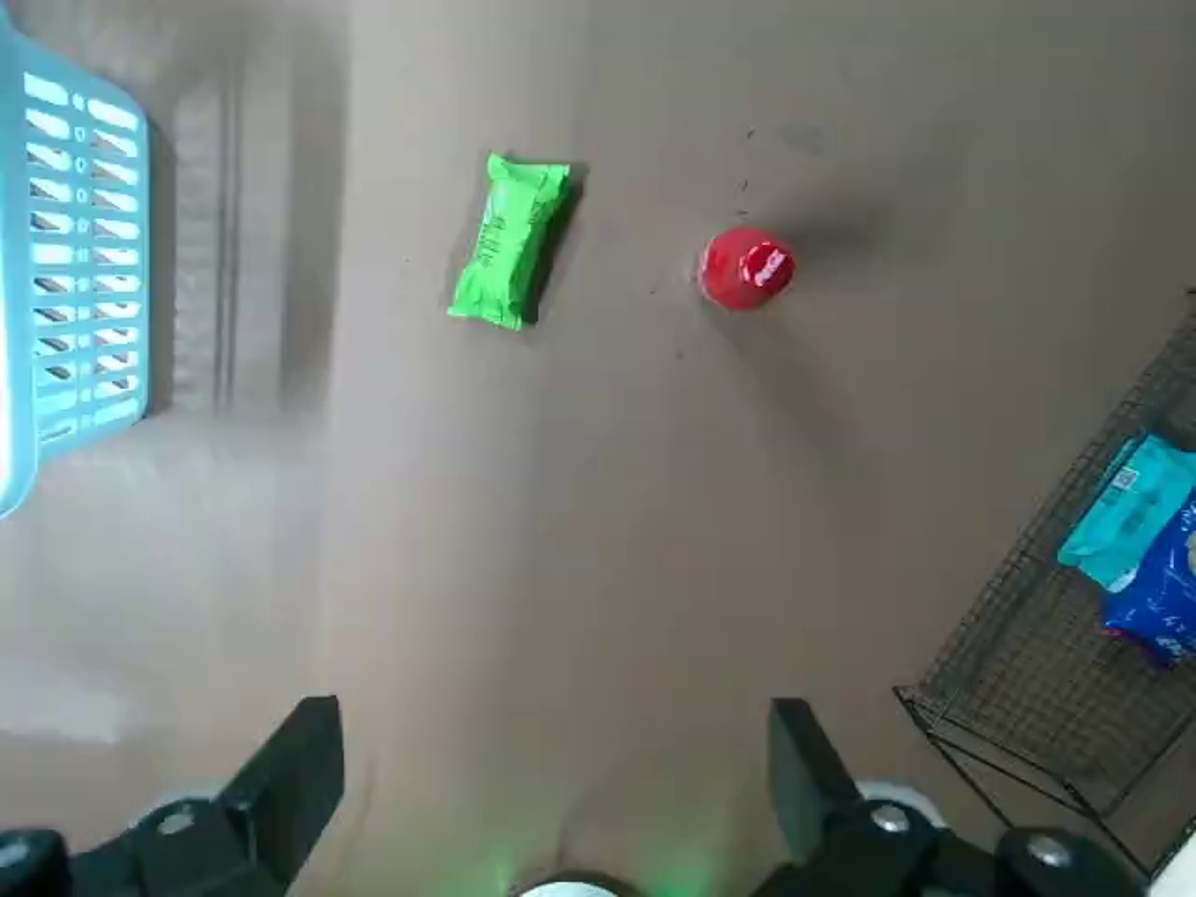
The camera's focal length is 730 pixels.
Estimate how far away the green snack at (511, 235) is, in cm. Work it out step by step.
Real size ≈ 11.7 cm
Endpoints: (489, 321), (530, 165)
Size in pixels = sqrt((530 - 489)^2 + (321 - 165)^2) = 161 px
Distance from the camera = focal length * real size / size in pixels = 730 * 11.7 / 161 = 53.0 cm
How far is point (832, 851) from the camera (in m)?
0.09
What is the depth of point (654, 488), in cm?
59.5
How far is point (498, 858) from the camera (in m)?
0.68
